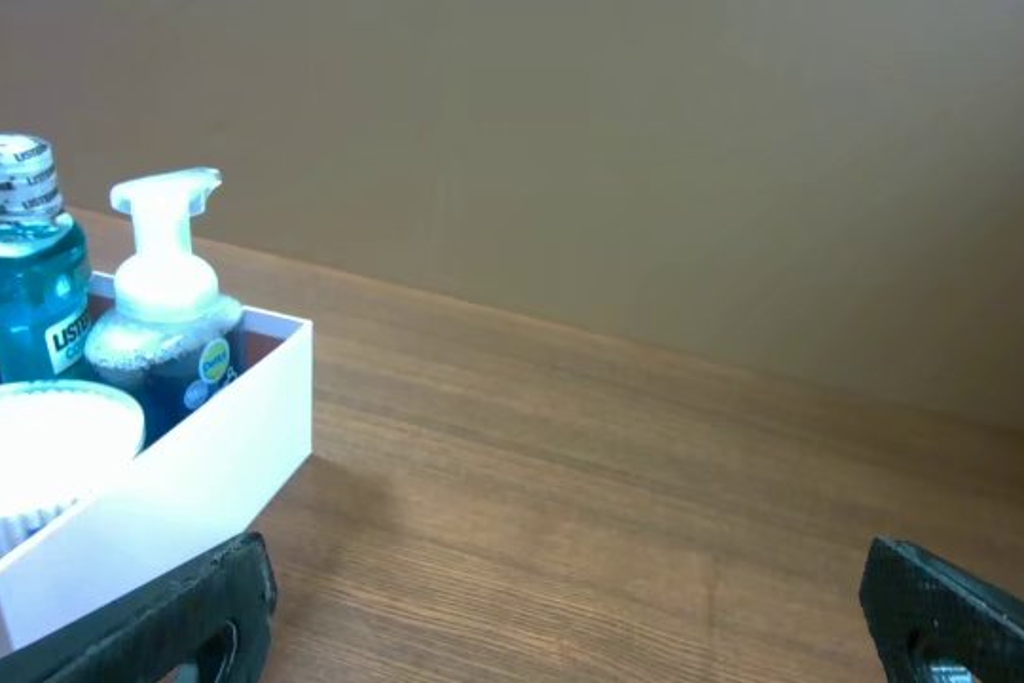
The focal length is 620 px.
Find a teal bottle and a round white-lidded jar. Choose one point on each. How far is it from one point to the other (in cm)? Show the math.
Teal bottle: pixel (35, 247), depth ~ 27.3 cm
Round white-lidded jar: pixel (65, 424), depth ~ 25.5 cm
Gap in the image plane ~ 8.2 cm
Depth gap = 27.3 - 25.5 = 1.8 cm
Total distance = sqrt(gap in the image plane**2 + depth gap**2) = sqrt(8.2**2 + 1.8**2) = 8.4 cm
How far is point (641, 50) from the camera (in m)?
0.529
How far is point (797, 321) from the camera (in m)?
0.613
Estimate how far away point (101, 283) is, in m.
0.314
